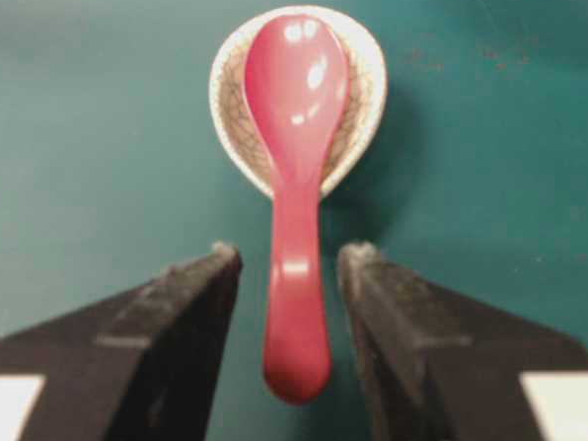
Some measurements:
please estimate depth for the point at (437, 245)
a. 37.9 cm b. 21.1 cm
b
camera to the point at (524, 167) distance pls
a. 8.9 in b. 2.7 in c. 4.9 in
a
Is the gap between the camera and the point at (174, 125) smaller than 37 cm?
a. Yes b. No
a
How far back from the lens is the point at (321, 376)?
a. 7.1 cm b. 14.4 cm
b
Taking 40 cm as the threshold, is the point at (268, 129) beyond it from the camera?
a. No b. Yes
a
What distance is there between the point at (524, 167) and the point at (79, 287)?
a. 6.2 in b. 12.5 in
a
